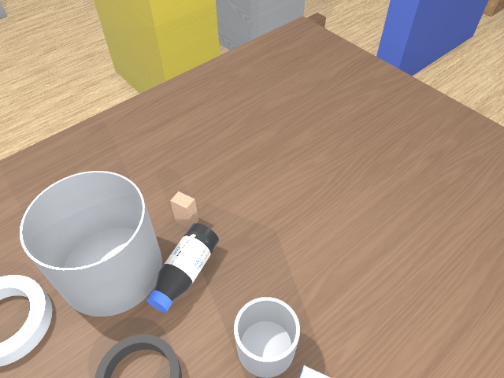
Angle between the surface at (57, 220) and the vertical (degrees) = 0
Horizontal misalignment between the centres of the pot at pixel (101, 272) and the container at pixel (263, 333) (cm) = 24
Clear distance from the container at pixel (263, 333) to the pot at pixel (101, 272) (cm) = 13
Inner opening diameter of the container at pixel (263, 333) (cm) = 7
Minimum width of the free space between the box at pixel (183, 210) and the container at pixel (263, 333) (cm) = 17
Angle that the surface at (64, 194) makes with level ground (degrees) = 90
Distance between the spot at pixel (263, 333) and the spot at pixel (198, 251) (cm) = 14
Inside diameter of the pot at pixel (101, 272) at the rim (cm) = 14
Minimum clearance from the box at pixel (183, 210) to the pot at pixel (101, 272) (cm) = 4
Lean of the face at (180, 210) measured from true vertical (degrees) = 1
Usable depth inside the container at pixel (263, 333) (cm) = 6
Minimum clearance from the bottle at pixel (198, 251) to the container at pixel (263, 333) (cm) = 9
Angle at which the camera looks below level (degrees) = 51
